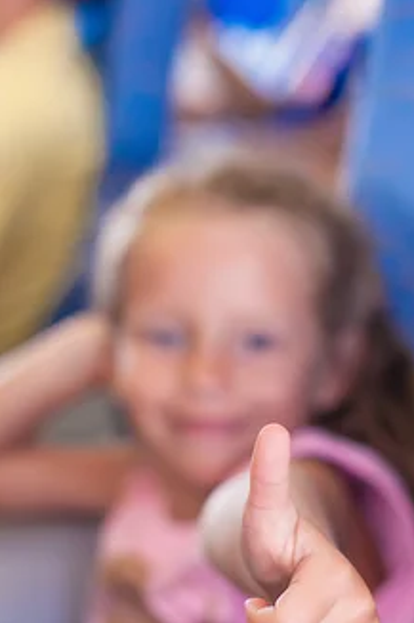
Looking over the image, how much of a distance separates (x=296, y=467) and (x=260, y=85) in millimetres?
1807

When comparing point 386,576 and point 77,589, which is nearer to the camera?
point 386,576

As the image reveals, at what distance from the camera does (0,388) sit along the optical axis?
1135 millimetres

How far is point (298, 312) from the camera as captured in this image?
93 centimetres

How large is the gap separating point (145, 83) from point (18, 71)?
0.58 ft

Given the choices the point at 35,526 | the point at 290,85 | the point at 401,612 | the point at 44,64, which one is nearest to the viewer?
the point at 401,612

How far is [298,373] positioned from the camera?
0.93m

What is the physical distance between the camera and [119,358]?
1035 millimetres

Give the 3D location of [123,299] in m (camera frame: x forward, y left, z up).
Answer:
(1.02, 0.06, 0.01)

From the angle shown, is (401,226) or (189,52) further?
(189,52)

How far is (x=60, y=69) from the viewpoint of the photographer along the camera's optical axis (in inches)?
60.4

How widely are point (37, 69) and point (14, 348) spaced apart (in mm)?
313

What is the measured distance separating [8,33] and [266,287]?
80 centimetres

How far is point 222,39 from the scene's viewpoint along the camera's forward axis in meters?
2.70

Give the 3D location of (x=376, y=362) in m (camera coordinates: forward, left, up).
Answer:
(0.93, -0.12, -0.03)

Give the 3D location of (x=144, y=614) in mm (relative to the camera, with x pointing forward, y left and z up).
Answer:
(979, 46, -219)

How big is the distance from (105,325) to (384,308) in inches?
10.0

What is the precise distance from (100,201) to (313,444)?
28.9 inches

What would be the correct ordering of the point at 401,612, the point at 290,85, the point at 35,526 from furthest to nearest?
the point at 290,85
the point at 35,526
the point at 401,612

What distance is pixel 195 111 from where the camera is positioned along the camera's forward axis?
2.44 m

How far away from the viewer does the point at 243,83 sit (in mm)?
2486

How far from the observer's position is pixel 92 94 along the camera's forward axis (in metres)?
1.51
